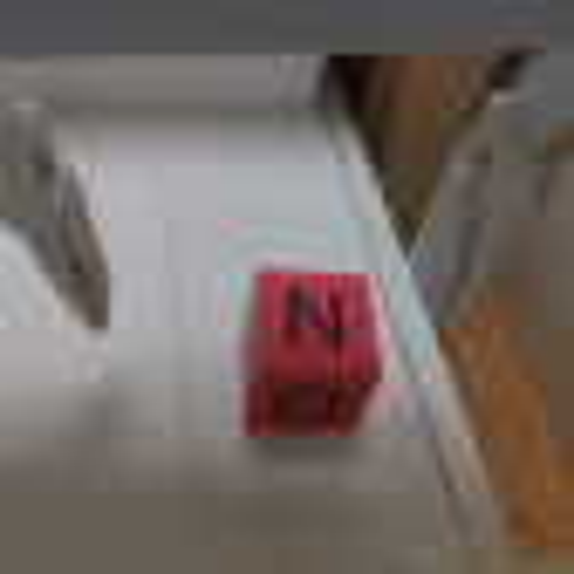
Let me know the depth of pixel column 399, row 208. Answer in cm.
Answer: 36.9 centimeters.
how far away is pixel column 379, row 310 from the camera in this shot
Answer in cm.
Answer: 24.9 centimeters.
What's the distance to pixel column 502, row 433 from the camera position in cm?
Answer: 35.4 centimeters.
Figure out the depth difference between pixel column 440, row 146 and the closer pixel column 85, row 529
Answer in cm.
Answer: 16.1 centimeters.
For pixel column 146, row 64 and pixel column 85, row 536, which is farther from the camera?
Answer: Pixel column 146, row 64.
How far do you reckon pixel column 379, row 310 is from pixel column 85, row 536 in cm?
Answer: 11.8 centimeters.
